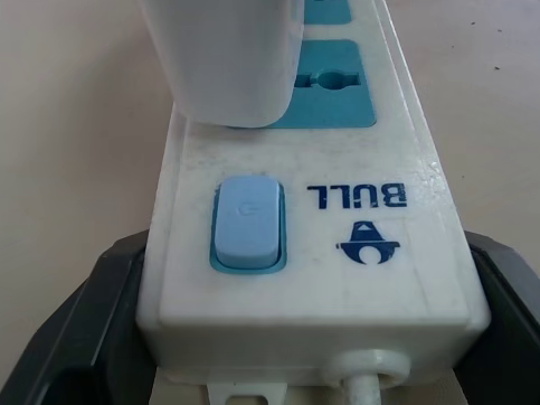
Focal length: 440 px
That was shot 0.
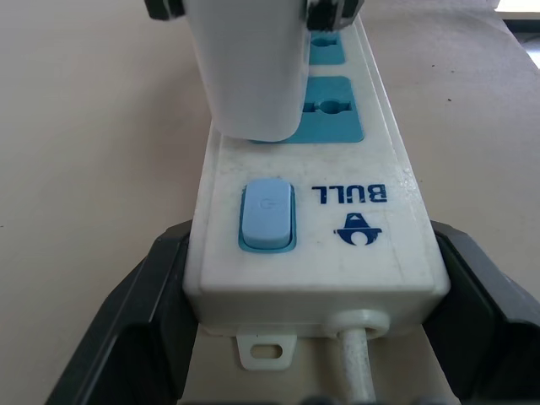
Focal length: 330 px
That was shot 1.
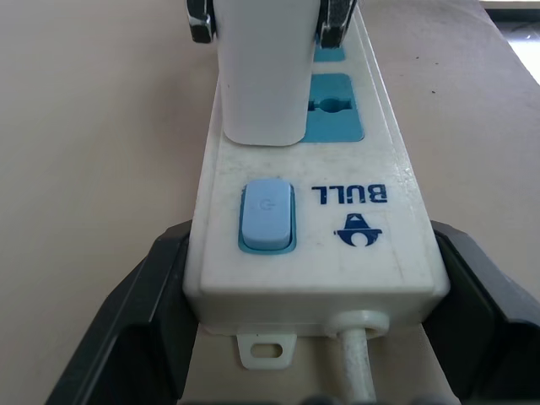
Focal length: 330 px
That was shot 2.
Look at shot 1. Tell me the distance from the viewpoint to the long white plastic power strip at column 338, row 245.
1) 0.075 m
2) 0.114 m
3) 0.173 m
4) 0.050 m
1)
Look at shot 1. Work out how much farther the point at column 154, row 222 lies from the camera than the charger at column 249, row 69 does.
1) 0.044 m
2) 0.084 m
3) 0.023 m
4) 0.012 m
1)
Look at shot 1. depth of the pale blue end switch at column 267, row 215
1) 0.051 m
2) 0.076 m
2)
